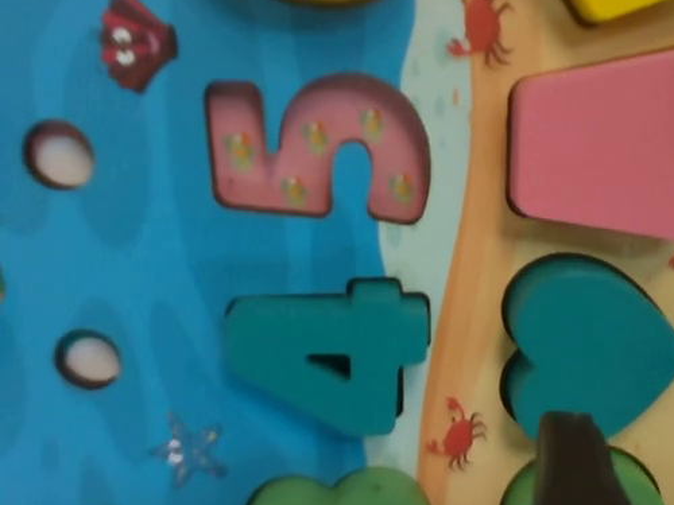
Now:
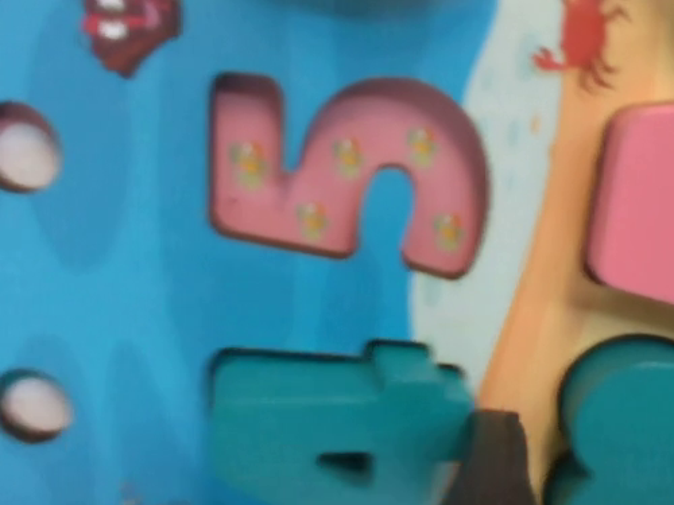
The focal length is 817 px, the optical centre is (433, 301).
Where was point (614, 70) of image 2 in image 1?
[509, 51]
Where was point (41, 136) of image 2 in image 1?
[77, 145]
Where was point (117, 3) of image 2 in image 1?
[127, 37]
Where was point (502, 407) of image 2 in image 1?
[459, 322]
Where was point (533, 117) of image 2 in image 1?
[454, 92]
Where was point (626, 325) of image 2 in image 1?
[547, 247]
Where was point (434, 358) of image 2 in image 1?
[402, 288]
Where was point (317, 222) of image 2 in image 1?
[298, 191]
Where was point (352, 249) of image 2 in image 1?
[328, 209]
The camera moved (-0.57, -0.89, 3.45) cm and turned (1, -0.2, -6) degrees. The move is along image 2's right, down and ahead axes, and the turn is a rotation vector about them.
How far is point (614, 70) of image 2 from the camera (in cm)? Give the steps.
In image 1: (509, 51)
Lens distortion: small
Without the rotation = (509, 51) rotated by (-1, 0.2, 6) degrees = (536, 76)
Shift in x = 536 - 614 = -78 px
Pixels from centre = 536 - 433 = 103 px
Depth = (focal length * move right - pixels from centre * move ahead) / shift = (817 * (-0.57) - 103 * 3.45) / (-78) = (-465.69 - 355.35) / (-78) = -821.04 / (-78) = 10.5 cm
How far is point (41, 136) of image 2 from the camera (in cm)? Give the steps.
In image 1: (77, 145)
Lens distortion: small
Without the rotation = (77, 145) rotated by (-1, 0.2, 6) degrees = (99, 124)
Shift in x = 99 - 41 = 58 px
Pixels from centre = 99 - 433 = -334 px
Depth = (focal length * move right - pixels from centre * move ahead) / shift = (817 * (-0.57) - (-334) * 3.45) / 58 = (-465.69 - (-1152.3)) / 58 = 686.61 / 58 = 11.8 cm
